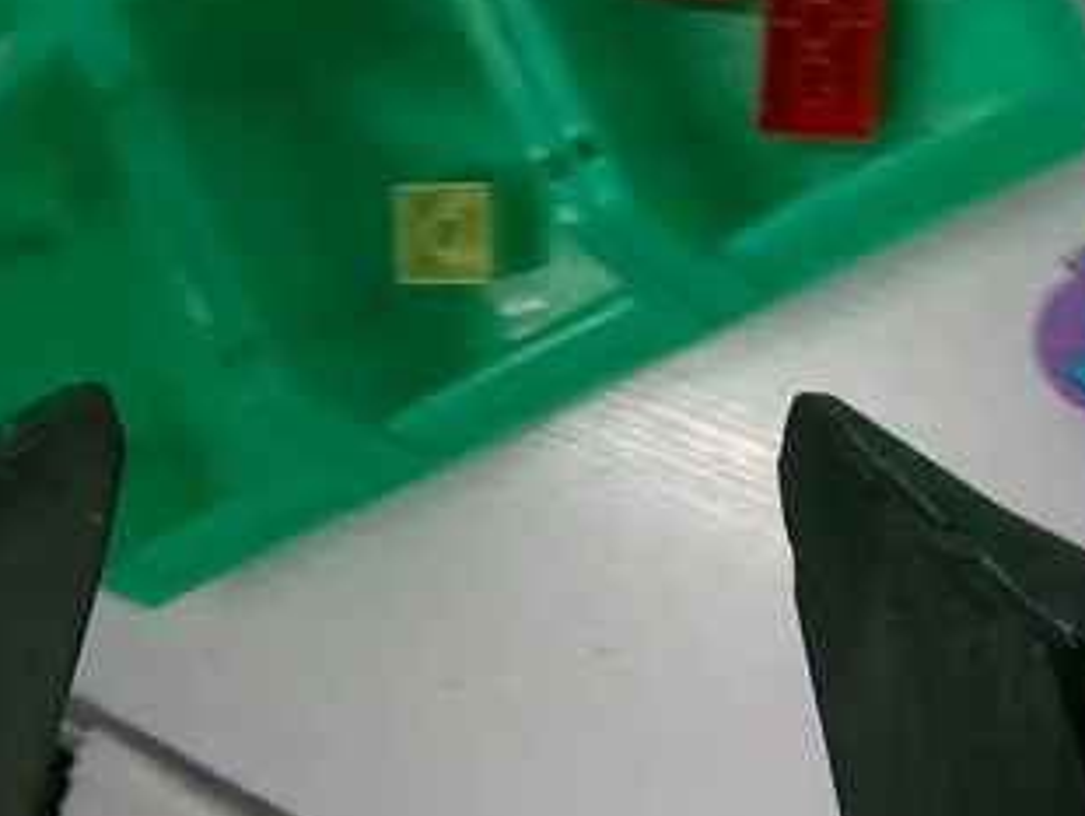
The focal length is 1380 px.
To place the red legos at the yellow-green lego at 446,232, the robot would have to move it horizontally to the left in the image.
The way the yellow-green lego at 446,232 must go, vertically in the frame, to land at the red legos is up.
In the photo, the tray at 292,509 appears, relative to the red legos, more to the left.
